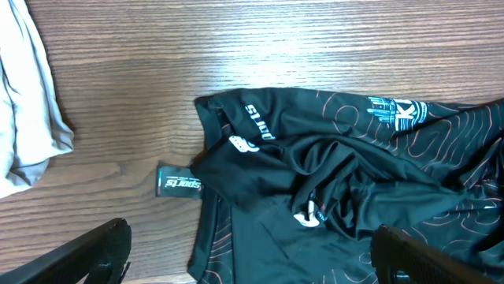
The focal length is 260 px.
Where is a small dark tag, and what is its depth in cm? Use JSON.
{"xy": [177, 184], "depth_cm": 24.5}
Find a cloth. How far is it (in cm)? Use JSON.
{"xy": [35, 134], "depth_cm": 18.9}
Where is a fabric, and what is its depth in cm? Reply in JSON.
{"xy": [390, 162], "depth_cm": 26.0}
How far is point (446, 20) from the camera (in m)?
0.26
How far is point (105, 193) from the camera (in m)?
0.24
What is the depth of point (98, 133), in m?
0.23
